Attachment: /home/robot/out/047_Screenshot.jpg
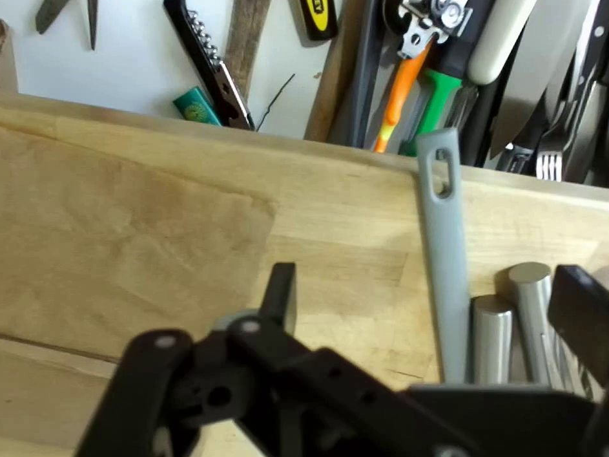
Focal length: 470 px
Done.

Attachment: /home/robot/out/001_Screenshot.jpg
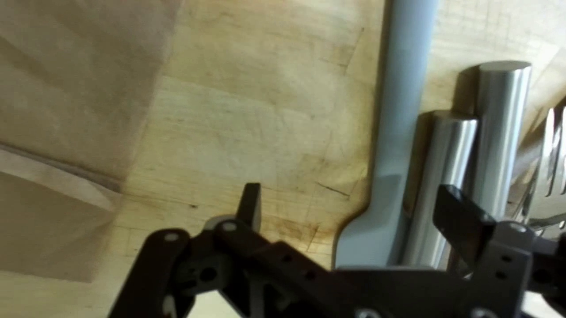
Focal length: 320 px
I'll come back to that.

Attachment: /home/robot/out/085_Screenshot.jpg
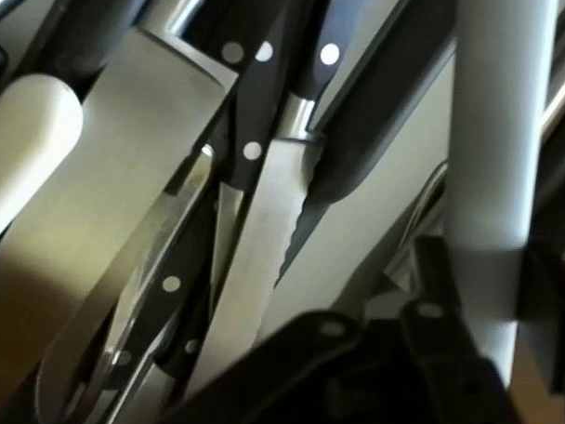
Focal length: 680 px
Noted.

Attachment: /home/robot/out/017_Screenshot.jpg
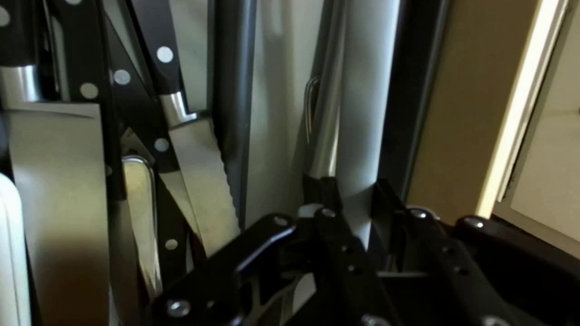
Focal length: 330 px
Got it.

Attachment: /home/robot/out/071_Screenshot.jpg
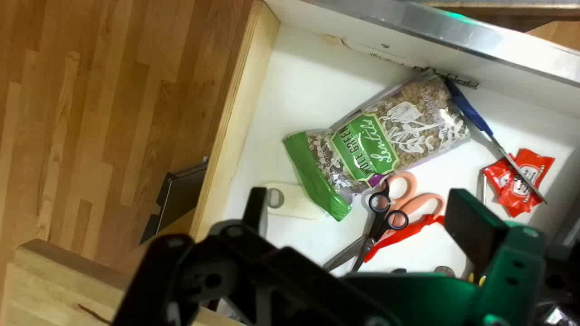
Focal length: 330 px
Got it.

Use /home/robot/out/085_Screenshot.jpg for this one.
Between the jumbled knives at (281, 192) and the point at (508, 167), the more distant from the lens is the jumbled knives at (281, 192).
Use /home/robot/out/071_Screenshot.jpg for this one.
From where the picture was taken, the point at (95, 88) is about 137.0 centimetres away.
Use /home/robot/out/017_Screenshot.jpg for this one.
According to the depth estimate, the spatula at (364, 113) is 14.6 centimetres from the camera.
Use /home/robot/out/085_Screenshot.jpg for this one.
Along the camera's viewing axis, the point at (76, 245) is 25.7 centimetres out.
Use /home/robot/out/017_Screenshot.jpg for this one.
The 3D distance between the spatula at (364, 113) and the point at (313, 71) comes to 8.1 centimetres.
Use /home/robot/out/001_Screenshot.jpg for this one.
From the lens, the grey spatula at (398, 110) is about 16.5 centimetres away.
